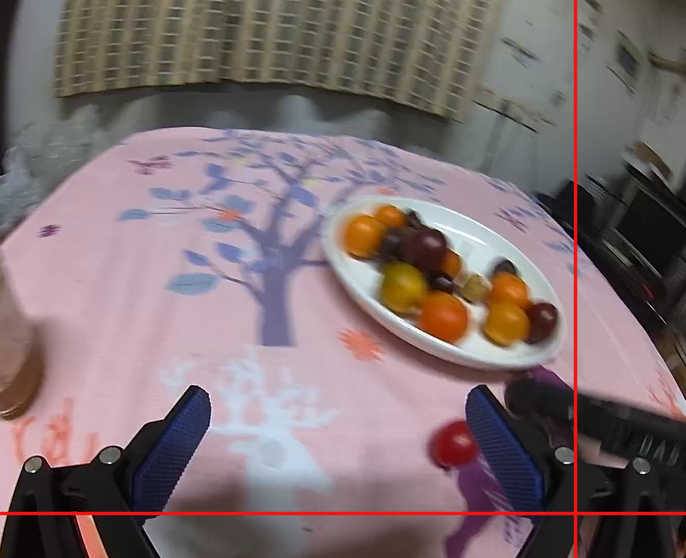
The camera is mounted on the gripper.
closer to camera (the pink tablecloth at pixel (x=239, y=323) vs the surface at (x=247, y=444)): The surface at (x=247, y=444)
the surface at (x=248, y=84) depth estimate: 84.7 cm
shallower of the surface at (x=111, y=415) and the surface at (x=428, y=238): The surface at (x=111, y=415)
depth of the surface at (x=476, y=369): 22.8 cm
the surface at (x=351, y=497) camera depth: 13.9 cm
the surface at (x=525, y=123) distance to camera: 102.5 cm
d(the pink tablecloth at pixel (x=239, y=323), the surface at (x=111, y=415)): 11.1 cm
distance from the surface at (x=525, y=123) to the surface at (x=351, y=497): 138.4 cm
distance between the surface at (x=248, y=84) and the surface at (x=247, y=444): 103.3 cm
